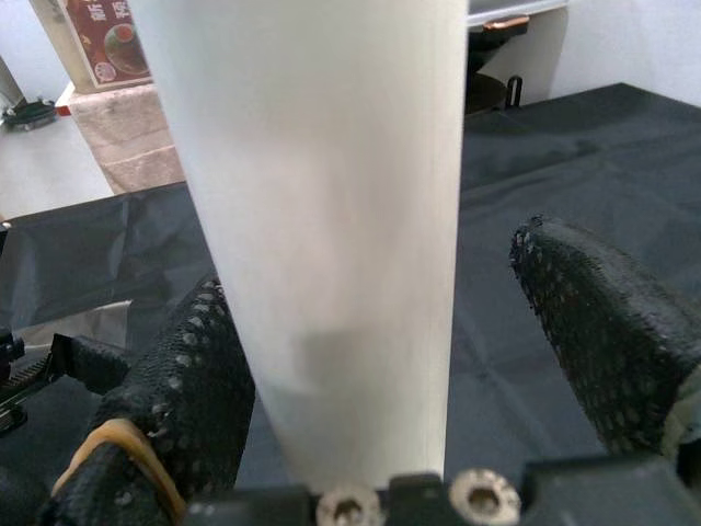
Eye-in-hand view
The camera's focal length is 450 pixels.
1. please estimate depth for the point at 84,307
I need it in cm. Just the number.
33.7
2. From the viewpoint of this shot, is the point at 168,300 under 16 cm away? (yes/no)
no
3. Tell me whether the point at 84,41 is closer to the camera than the point at 365,294. (yes/no)
no
4. Guess how far the point at 493,457 is from the lens. I need it in cm. Just the number.
26.2
5. distance camera the point at 104,137
I need it in cm. Just the number.
73.1
6. how far away is the point at 73,48 from the camera in this shot
I need it in cm. Just the number.
67.1
7. If you measured straight from the point at 73,48 to the point at 104,137 with a ruler, what would you get? I need it in cm. Just the number.
13.3
